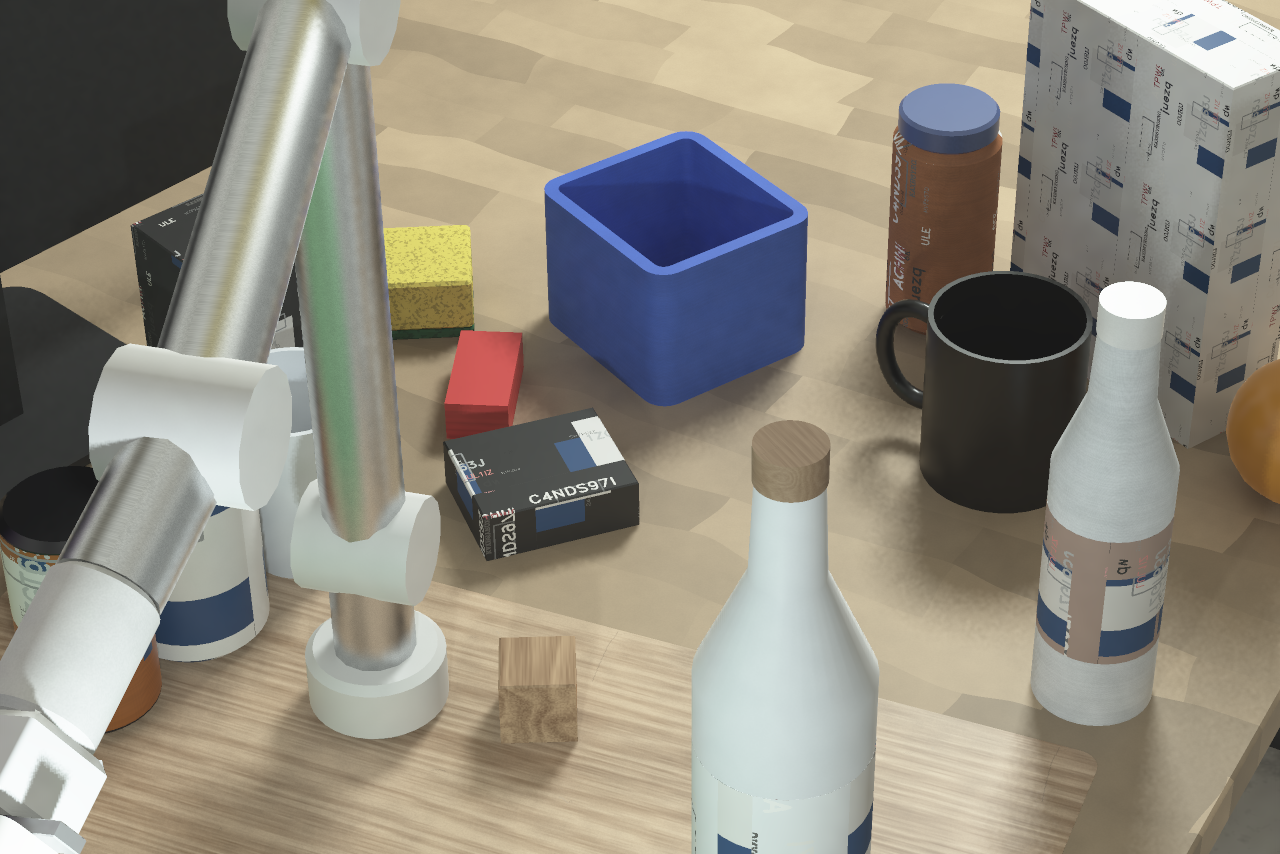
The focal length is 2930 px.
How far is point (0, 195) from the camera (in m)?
1.590
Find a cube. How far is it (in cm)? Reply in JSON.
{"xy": [537, 689], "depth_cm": 140.5}
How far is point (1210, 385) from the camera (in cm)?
159.2
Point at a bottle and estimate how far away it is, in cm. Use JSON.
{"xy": [1108, 525], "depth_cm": 135.8}
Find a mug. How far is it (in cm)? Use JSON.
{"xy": [990, 400], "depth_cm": 152.5}
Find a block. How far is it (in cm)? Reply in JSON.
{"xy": [484, 382], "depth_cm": 162.7}
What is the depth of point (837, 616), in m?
1.157
